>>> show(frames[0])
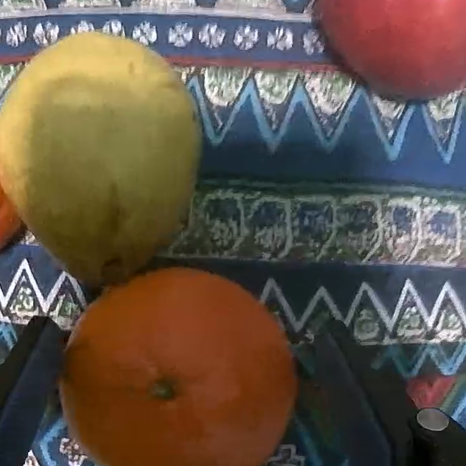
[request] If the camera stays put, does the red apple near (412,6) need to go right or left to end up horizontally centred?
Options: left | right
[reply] left
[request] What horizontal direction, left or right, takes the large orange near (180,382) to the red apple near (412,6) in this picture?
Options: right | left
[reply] right
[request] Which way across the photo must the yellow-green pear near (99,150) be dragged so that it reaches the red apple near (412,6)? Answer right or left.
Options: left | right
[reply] right
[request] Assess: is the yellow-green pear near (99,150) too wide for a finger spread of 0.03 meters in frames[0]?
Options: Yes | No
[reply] Yes
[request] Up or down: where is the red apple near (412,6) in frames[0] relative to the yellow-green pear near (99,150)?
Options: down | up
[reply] up
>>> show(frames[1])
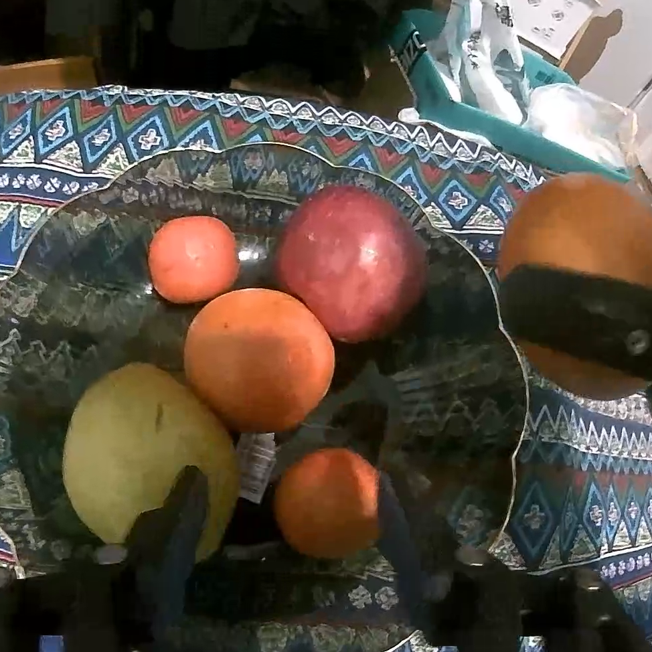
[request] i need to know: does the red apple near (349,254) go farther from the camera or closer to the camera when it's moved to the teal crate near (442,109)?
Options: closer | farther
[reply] farther
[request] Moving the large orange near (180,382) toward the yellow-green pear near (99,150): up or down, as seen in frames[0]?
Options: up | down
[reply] up
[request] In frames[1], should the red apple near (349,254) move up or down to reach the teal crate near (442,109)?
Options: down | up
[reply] up
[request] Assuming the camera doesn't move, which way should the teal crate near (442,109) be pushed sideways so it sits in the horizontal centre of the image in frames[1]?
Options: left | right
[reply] left
